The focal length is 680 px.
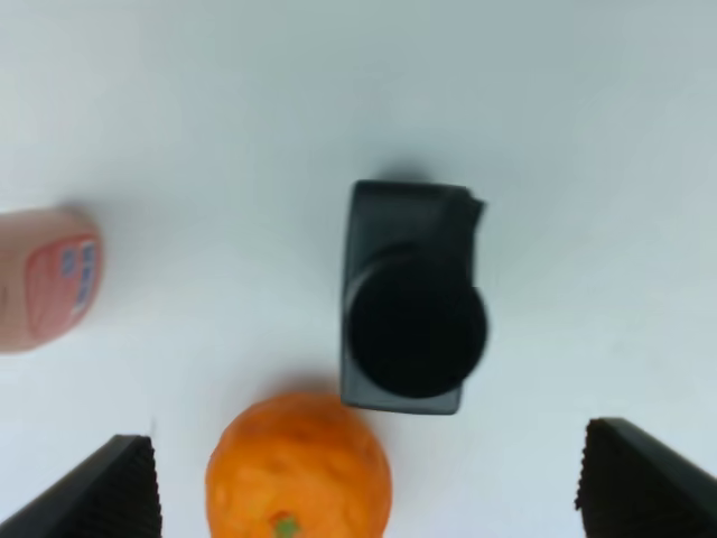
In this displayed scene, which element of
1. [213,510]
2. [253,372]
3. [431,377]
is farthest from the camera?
[253,372]

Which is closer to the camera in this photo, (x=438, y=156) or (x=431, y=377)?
(x=431, y=377)

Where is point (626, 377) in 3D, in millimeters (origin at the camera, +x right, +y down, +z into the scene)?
(112, 44, 291)

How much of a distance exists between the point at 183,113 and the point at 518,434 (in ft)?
0.647

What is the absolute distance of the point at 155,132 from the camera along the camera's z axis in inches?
11.31

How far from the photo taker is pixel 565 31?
27.3 cm

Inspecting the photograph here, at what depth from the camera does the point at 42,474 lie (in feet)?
1.021

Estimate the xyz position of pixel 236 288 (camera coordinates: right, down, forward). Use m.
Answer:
(-0.055, 0.006, 0.294)

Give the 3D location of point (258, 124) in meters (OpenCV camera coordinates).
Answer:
(-0.044, -0.062, 0.284)

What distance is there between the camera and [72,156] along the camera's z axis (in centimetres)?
29.1

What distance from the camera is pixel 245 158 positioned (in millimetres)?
286

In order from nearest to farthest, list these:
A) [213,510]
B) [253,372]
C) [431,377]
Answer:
[431,377] → [213,510] → [253,372]

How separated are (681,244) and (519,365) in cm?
8.3

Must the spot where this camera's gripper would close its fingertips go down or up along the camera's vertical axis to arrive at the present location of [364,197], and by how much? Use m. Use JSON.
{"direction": "up", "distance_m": 0.052}

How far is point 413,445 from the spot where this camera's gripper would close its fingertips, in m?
0.181

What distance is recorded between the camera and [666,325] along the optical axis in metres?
0.287

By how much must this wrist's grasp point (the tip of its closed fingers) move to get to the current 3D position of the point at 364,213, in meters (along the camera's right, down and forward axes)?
(-0.003, -0.047, 0.069)

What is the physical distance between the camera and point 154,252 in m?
0.294

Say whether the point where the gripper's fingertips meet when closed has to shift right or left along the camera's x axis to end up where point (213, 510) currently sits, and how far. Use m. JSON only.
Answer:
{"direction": "left", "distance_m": 0.059}

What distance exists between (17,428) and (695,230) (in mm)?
306

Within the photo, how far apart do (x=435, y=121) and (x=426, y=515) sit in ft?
0.560

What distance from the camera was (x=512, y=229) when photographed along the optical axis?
28.4 cm

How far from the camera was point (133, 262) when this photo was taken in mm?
296

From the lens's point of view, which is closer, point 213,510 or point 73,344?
point 213,510

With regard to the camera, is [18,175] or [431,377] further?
[18,175]

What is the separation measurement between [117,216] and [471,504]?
0.198 meters

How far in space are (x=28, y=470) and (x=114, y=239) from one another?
0.114 m
